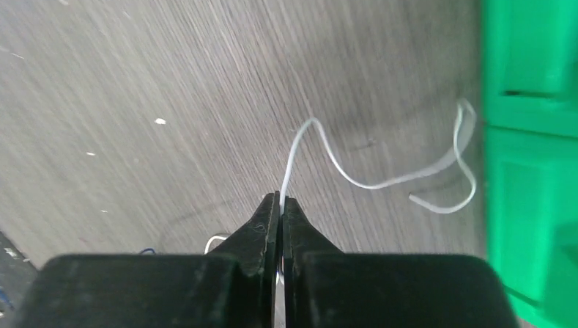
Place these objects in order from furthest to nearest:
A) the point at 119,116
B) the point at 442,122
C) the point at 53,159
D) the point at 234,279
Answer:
the point at 53,159
the point at 119,116
the point at 442,122
the point at 234,279

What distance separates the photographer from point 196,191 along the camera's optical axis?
0.22 metres

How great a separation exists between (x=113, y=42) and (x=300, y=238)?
0.16 meters

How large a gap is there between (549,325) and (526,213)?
0.232 ft

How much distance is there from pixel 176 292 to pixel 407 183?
0.626 ft

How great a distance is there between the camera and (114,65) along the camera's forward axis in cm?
18.6

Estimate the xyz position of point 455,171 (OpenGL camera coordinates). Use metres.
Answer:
(0.102, -0.005, -0.194)

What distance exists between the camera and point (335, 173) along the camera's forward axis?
0.20m

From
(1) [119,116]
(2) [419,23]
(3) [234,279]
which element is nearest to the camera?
(3) [234,279]

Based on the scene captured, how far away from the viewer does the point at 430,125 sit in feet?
0.60

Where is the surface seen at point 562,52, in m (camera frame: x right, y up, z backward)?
(0.102, 0.041, -0.118)

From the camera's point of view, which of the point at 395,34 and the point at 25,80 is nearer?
the point at 395,34

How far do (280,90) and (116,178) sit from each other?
0.14 metres

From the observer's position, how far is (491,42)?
0.432 feet

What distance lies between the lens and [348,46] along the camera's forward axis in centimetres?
16.7

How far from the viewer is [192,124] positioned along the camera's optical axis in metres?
0.20

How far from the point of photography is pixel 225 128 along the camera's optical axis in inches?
7.76

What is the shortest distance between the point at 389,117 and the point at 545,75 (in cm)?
7.3

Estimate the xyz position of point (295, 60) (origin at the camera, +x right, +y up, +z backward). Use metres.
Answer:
(0.004, 0.056, -0.173)

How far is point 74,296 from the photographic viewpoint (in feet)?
0.10

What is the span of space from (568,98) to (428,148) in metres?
0.07

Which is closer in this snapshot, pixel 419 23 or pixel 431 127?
pixel 419 23

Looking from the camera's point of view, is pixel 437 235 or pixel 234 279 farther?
pixel 437 235
